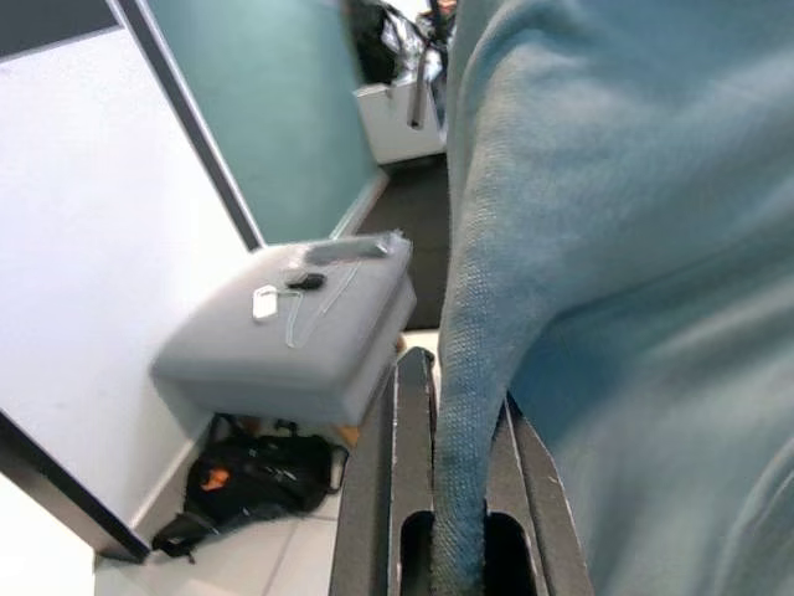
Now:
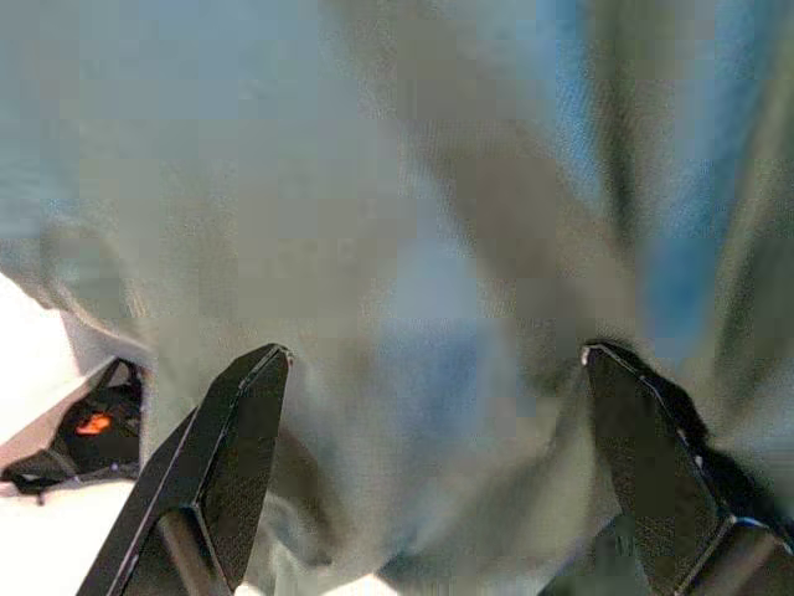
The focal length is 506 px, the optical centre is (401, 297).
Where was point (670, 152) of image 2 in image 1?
out of view
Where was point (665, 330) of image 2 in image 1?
out of view
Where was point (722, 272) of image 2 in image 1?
out of view
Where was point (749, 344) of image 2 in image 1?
out of view
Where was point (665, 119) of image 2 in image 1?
out of view
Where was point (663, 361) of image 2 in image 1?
out of view
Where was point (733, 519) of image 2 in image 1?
out of view
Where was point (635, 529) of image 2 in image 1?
out of view
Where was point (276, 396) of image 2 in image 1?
on the gripper
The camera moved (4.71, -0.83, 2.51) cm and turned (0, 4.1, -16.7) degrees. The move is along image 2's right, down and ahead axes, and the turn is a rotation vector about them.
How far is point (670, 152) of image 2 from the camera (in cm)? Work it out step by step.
Match in image 1: out of view, so can't triangulate
Estimated depth ~ 7.0 cm
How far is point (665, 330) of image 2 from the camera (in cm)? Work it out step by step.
Match in image 1: out of view, so can't triangulate
Estimated depth ~ 8.3 cm
